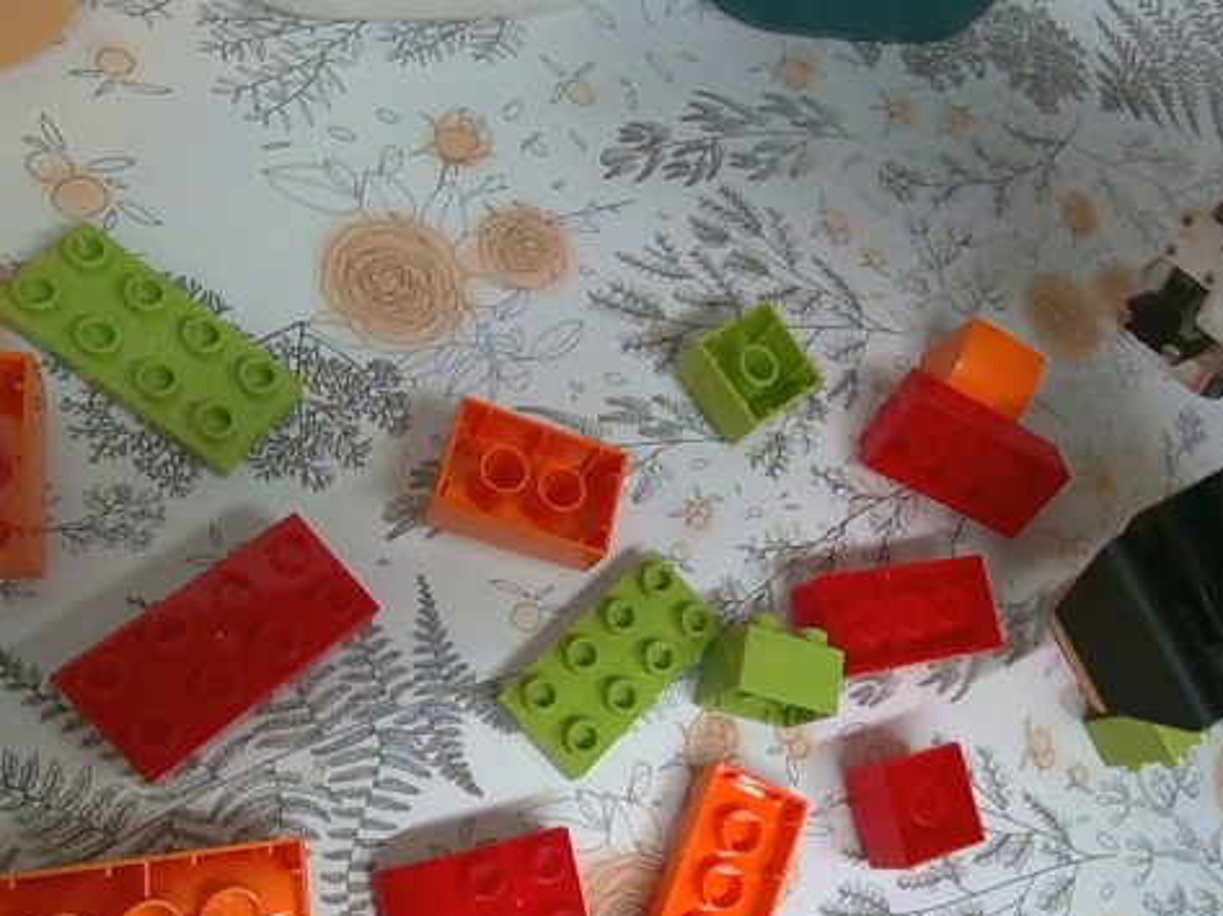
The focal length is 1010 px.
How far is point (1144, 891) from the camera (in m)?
0.361
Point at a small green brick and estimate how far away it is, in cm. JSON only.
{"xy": [593, 684], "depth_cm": 27.8}
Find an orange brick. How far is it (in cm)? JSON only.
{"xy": [523, 485], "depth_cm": 26.9}
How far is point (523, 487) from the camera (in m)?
0.269
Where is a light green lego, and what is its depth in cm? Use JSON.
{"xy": [86, 301], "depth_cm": 24.2}
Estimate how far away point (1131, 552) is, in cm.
28.6
